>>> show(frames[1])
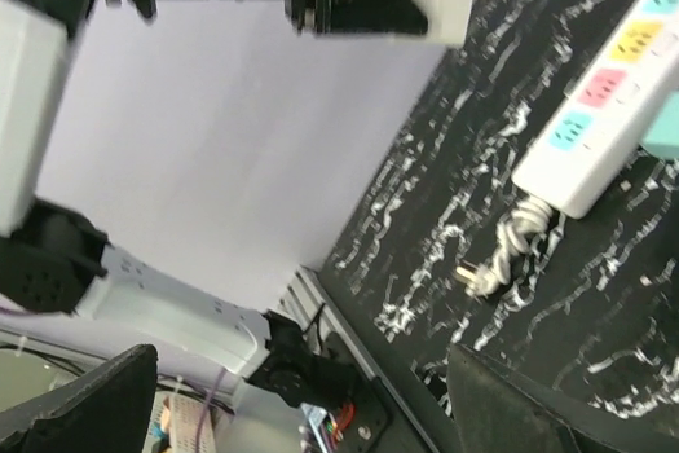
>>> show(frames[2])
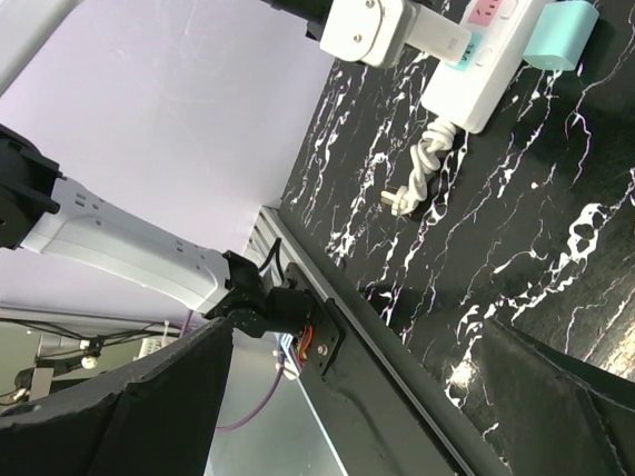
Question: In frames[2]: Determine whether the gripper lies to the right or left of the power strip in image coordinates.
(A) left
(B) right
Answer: (A)

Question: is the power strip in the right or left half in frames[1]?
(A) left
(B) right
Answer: (B)

